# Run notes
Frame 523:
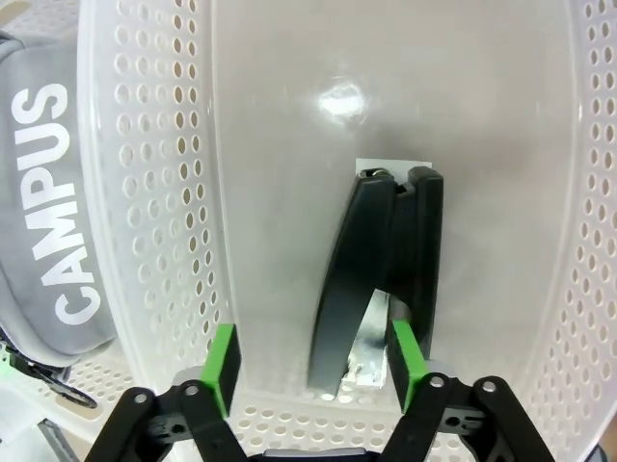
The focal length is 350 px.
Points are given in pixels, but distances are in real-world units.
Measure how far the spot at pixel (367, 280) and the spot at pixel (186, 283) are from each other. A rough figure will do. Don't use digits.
nine centimetres
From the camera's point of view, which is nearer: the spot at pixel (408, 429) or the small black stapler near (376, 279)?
the spot at pixel (408, 429)
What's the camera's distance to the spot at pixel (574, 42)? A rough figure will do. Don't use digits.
eleven centimetres
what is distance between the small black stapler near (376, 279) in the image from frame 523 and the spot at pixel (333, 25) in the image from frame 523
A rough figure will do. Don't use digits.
twelve centimetres
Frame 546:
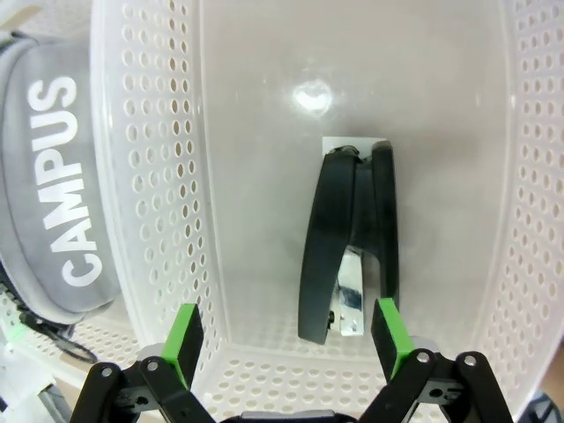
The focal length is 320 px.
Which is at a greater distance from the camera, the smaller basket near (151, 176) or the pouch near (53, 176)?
the pouch
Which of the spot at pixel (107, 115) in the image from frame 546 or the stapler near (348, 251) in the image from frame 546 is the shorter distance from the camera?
the spot at pixel (107, 115) in the image from frame 546
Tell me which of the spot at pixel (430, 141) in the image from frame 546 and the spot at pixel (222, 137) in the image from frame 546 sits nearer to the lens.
the spot at pixel (430, 141) in the image from frame 546
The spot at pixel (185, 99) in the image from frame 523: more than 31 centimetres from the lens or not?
no
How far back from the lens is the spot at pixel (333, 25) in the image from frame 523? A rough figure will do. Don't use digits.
fourteen centimetres
